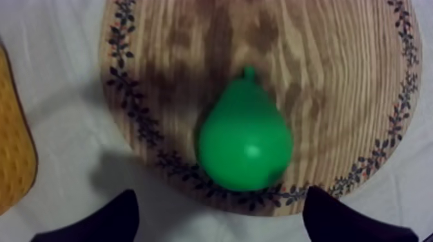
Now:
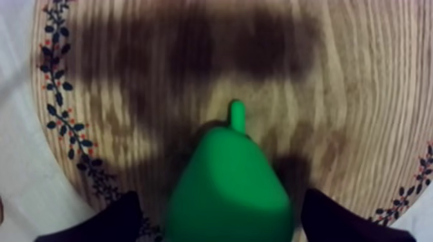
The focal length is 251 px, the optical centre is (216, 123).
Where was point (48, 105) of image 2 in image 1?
[111, 67]
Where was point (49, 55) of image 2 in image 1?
[117, 33]
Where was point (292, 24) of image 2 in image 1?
[283, 20]
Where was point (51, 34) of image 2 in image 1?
[120, 19]
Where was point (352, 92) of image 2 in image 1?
[326, 64]
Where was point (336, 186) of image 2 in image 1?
[323, 134]
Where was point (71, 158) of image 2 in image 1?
[124, 108]
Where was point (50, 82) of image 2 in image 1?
[115, 51]
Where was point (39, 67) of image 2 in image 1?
[108, 40]
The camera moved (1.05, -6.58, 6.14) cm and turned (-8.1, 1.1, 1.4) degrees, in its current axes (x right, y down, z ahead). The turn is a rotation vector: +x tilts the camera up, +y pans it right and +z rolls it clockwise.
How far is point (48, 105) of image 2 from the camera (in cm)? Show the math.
Match in image 1: (111, 67)
Lens distortion: too large to triangulate
Depth ≈ 14.0 cm
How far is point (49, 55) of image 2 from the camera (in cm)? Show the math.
Match in image 1: (117, 33)
Lens distortion: too large to triangulate
Depth ≈ 13.1 cm
